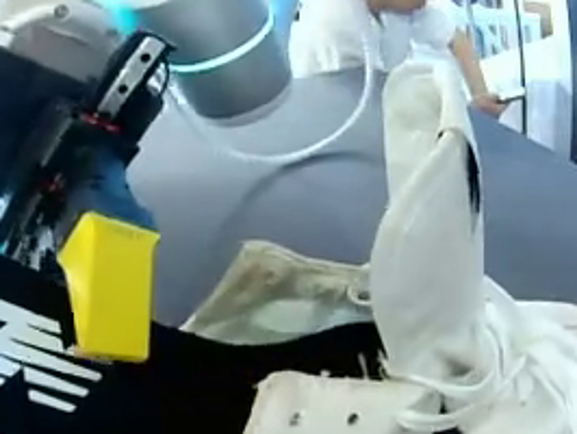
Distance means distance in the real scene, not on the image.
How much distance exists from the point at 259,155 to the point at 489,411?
492 mm

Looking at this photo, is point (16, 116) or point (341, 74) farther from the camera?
point (341, 74)

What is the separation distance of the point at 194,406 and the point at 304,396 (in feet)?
0.127

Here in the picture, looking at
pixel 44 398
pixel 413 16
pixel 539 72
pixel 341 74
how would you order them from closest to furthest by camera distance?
pixel 44 398
pixel 341 74
pixel 413 16
pixel 539 72

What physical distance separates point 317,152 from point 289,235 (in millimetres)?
197

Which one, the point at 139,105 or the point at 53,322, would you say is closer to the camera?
the point at 53,322

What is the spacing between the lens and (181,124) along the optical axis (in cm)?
82.5

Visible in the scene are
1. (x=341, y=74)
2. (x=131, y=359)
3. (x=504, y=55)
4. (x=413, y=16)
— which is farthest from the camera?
(x=504, y=55)

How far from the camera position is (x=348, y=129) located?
629mm

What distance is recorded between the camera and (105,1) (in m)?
0.248

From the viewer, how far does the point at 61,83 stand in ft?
0.538

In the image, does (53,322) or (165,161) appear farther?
(165,161)

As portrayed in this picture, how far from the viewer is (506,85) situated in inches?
70.79

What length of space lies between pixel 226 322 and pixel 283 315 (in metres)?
0.021

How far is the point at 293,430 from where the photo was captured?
0.105 metres

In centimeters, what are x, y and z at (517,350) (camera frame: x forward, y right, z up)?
(14.3, 8.3, -4.1)

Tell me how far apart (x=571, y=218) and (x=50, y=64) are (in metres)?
0.409

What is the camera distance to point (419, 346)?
115mm

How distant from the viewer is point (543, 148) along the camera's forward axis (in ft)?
1.649

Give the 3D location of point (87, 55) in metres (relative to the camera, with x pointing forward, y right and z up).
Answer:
(0.209, -0.096, 0.087)

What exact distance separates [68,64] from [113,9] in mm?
91

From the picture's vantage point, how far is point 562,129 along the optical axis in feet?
5.776

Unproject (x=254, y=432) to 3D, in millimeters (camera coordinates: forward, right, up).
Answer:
(102, -7, -51)
